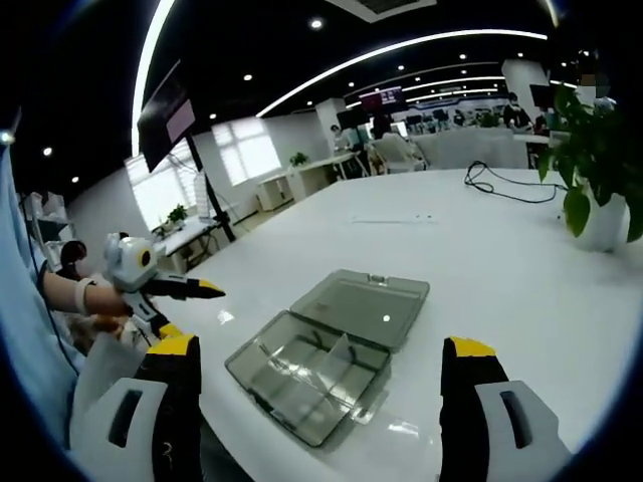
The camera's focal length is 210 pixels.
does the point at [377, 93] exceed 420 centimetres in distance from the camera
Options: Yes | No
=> No
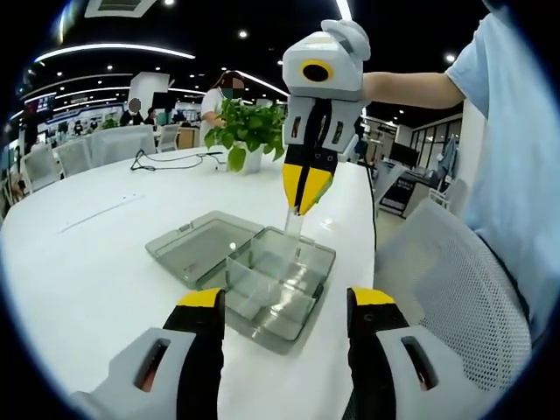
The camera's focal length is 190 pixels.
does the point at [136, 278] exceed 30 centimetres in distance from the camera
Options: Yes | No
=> No
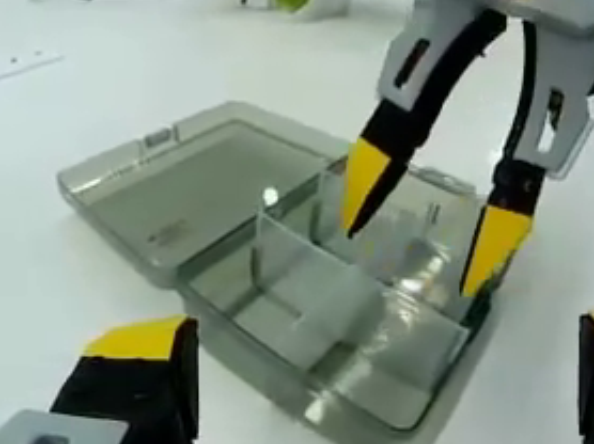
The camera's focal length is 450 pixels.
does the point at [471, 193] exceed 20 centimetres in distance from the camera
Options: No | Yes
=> Yes
